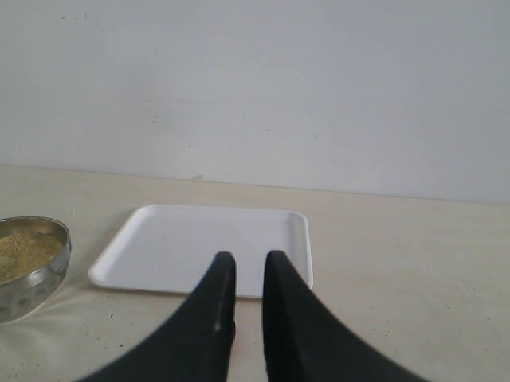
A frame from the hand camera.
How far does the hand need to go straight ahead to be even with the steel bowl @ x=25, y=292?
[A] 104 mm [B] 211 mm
B
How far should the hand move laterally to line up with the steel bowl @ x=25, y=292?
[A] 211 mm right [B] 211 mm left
B
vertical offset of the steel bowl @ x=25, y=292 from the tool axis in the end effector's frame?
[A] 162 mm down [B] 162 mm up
A
